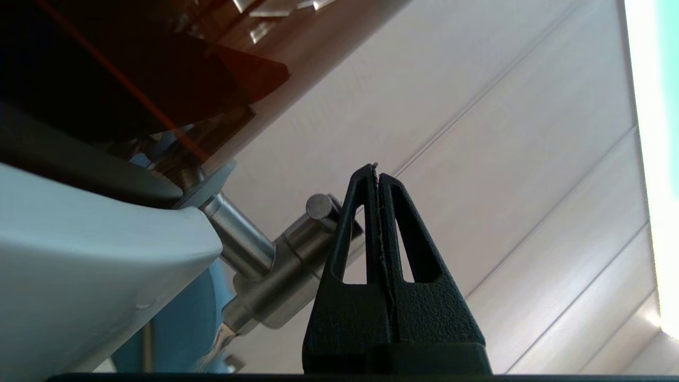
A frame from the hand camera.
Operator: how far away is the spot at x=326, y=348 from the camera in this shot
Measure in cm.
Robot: Around 7.2 centimeters.
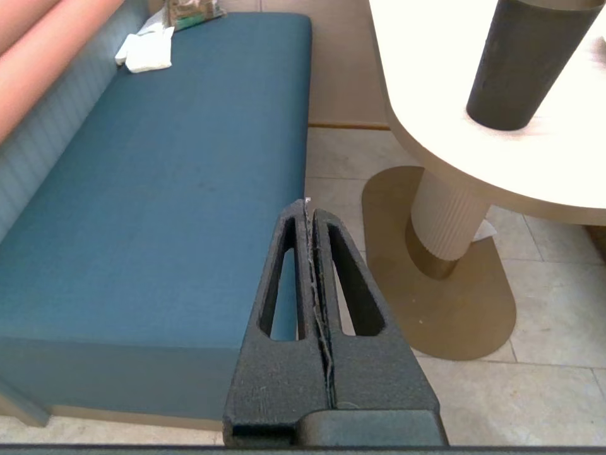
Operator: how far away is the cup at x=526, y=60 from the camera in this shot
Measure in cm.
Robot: Around 36.9 centimeters.
